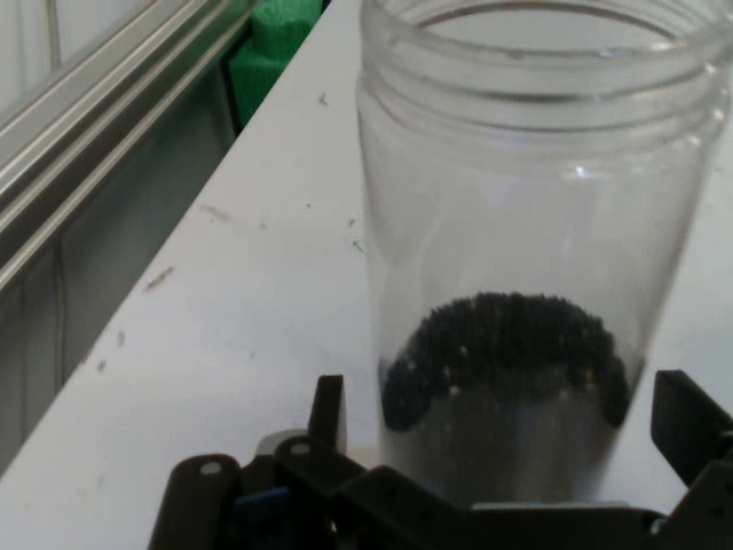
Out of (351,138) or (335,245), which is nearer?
(335,245)

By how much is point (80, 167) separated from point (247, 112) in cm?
30.2

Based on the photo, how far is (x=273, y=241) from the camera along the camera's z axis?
35.9 cm

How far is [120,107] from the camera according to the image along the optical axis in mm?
535

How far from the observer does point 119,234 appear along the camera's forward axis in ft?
2.247

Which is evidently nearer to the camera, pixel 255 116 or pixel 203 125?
pixel 255 116

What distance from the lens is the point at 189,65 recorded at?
2.082 ft

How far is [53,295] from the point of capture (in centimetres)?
60.2

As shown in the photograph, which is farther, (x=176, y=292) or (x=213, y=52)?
(x=213, y=52)

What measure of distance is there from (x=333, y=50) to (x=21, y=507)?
383mm

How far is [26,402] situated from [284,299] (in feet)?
1.239

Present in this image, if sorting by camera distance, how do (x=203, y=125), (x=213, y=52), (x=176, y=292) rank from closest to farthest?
(x=176, y=292)
(x=213, y=52)
(x=203, y=125)

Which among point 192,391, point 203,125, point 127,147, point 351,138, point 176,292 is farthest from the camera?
point 203,125

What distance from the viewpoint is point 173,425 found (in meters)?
0.276

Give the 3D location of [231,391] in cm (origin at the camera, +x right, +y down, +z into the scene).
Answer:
(-5.6, 4.8, 28.7)

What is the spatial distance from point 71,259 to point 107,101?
6.39 inches

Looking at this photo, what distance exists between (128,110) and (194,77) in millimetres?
114

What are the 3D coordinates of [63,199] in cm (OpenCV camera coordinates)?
(-21.2, -5.2, 48.8)

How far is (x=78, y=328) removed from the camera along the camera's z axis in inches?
25.37

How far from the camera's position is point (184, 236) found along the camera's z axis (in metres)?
0.367

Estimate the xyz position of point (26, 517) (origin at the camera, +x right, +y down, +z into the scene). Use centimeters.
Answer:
(-12.2, 8.7, 25.0)

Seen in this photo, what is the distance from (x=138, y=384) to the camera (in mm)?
293

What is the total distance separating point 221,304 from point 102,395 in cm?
6.6
